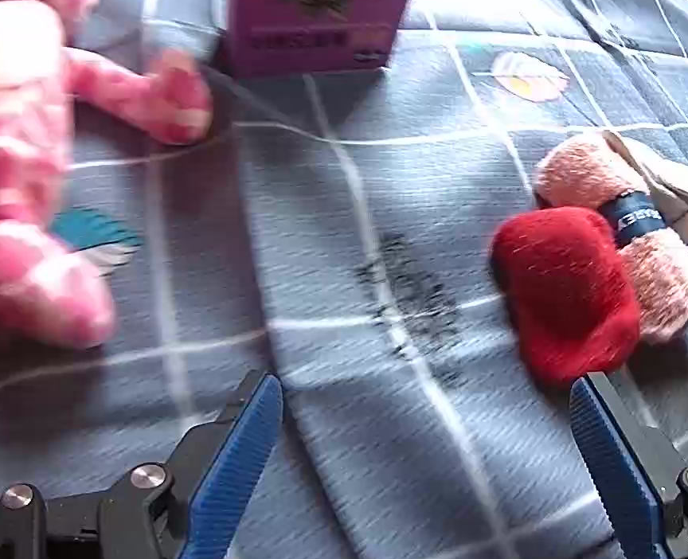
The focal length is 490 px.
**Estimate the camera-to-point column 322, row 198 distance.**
approx. 22.1 cm

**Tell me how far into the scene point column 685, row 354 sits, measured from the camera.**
approx. 21.5 cm

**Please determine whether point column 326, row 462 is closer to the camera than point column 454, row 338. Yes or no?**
yes

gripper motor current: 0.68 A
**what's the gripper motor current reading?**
0.68 A

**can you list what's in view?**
pink plush toy, purple box, fuzzy red item, rolled fluffy pink item with a dark band, checked cloth, gripper jaws

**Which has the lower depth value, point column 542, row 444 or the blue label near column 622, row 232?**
point column 542, row 444

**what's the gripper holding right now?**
nothing, it's open and empty

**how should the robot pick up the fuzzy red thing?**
squeeze it gently from the sides, it looks soft

